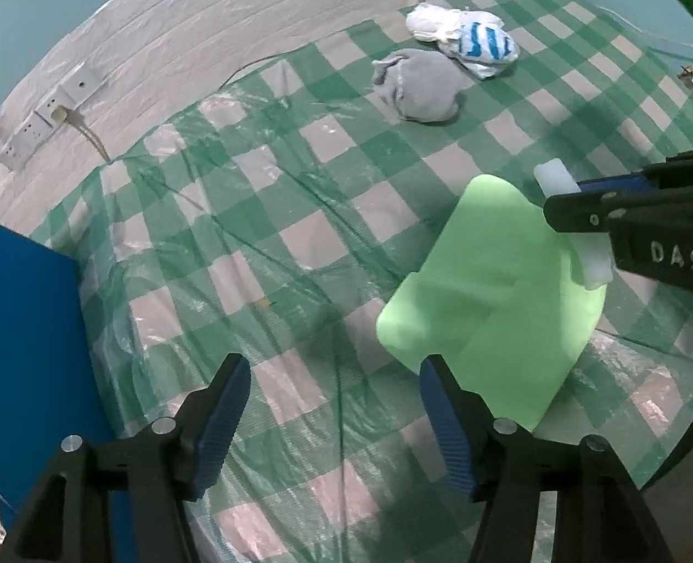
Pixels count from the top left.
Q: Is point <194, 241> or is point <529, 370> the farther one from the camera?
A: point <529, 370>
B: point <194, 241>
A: B
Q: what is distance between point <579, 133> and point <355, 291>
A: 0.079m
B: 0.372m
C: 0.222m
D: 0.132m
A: C
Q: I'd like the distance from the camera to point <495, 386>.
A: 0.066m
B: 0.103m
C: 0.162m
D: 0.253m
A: C
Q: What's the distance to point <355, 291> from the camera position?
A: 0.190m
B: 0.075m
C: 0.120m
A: A
